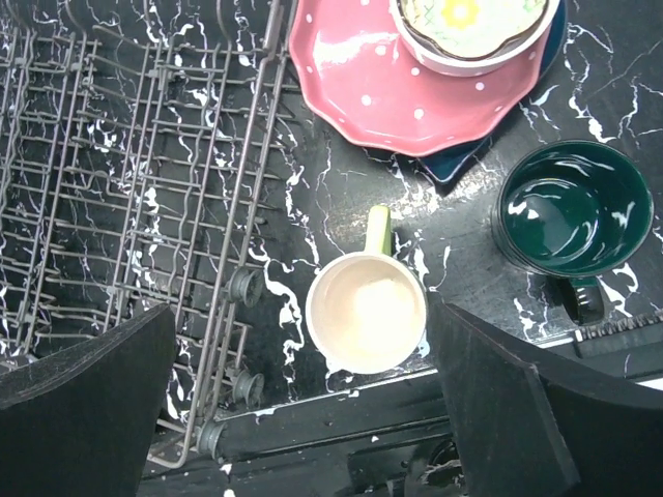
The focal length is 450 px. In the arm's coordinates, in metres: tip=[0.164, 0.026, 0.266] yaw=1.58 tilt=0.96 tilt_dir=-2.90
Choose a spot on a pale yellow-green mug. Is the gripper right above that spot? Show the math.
Pale yellow-green mug: at (365, 300)
Where the gripper would land: (372, 290)
Gap right in the image ≈ -0.006 m
Gap up in the image ≈ -0.008 m
Image right, in the arm's axes = (cos(yaw), sin(yaw)) = (cos(1.58), sin(1.58)) = (-0.009, 1.000)
Image up, in the arm's axes = (-sin(yaw), cos(yaw)) = (-1.000, -0.009)
Move = gap right × image right + gap up × image up = -0.006 × (-0.009, 1.000) + (-0.008) × (-1.000, -0.009) = (0.008, -0.006) m
Goal = tip + move = (0.164, 0.026) + (0.008, -0.006) = (0.172, 0.020) m
Length of the move = √(0.008² + (-0.006)²) = 0.010 m
Lined up (within 0.02 m)? 0.010 < 0.02, so yes
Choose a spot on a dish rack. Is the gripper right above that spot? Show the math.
Dish rack: at (106, 181)
Where the gripper would land: (372, 290)
Gap right in the image ≈ -0.305 m
Gap up in the image ≈ 0.115 m
Image right, in the arm's axes = (cos(yaw), sin(yaw)) = (cos(1.58), sin(1.58)) = (-0.009, 1.000)
Image up, in the arm's axes = (-sin(yaw), cos(yaw)) = (-1.000, -0.009)
Move = gap right × image right + gap up × image up = -0.305 × (-0.009, 1.000) + 0.115 × (-1.000, -0.009) = (-0.112, -0.306) m
Goal = tip + move = (0.164, 0.026) + (-0.112, -0.306) = (0.052, -0.280) m
Length of the move = √((-0.112)² + (-0.306)²) = 0.326 m
Lined up (within 0.02 m)? 0.326 ≥ 0.02, so no
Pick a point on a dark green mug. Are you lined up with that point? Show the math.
Dark green mug: at (572, 209)
Where the gripper would land: (372, 290)
Gap right in the image ≈ 0.146 m
Gap up in the image ≈ 0.062 m
Image right, in the arm's axes = (cos(yaw), sin(yaw)) = (cos(1.58), sin(1.58)) = (-0.009, 1.000)
Image up, in the arm's axes = (-sin(yaw), cos(yaw)) = (-1.000, -0.009)
Move = gap right × image right + gap up × image up = 0.146 × (-0.009, 1.000) + 0.062 × (-1.000, -0.009) = (-0.063, 0.145) m
Goal = tip + move = (0.164, 0.026) + (-0.063, 0.145) = (0.101, 0.171) m
Length of the move = √((-0.063)² + 0.145²) = 0.158 m
Lined up (within 0.02 m)? 0.158 ≥ 0.02, so no
